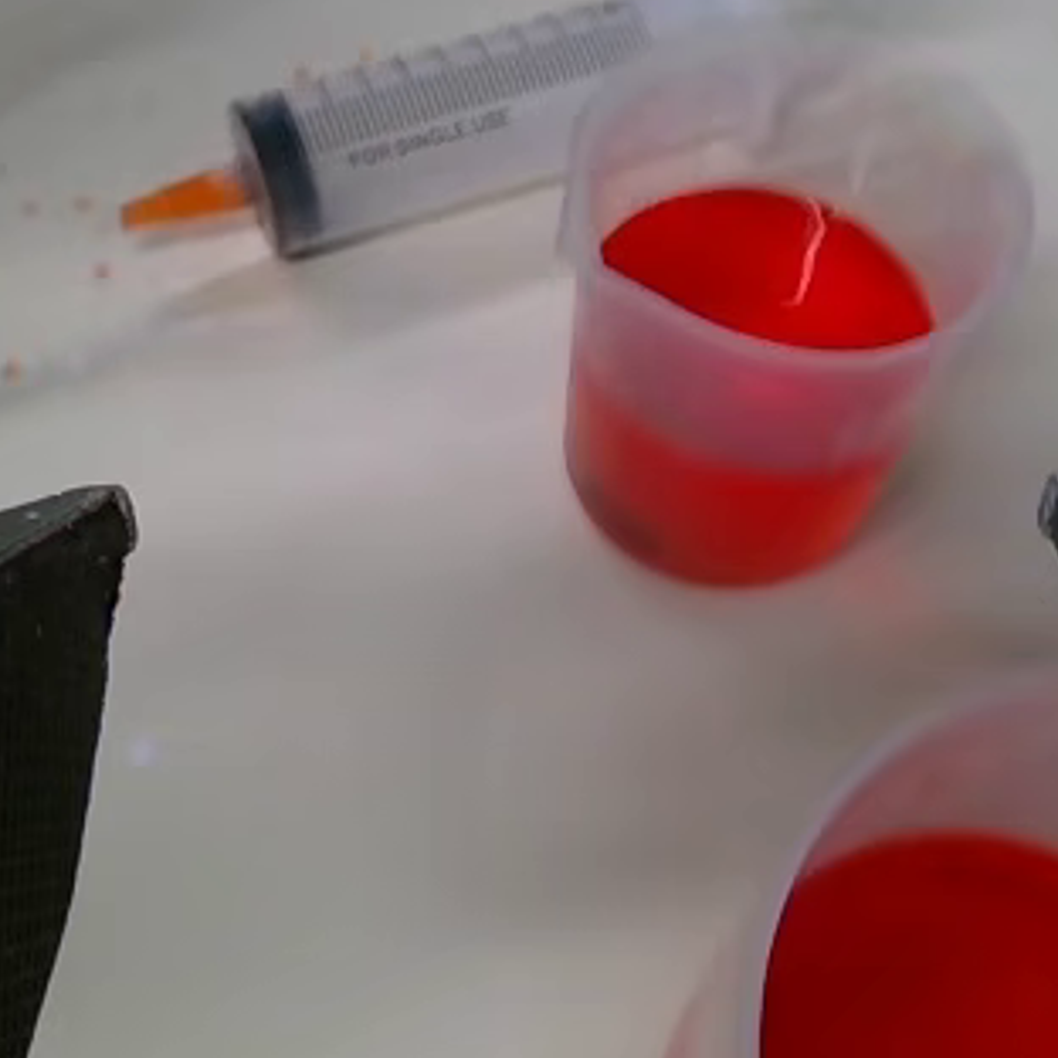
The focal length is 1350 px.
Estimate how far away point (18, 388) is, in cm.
29.8
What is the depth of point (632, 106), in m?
0.241
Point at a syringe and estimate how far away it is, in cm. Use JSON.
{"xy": [384, 144], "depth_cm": 30.2}
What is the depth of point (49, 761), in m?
0.081
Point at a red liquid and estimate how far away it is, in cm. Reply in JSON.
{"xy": [778, 269], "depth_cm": 26.1}
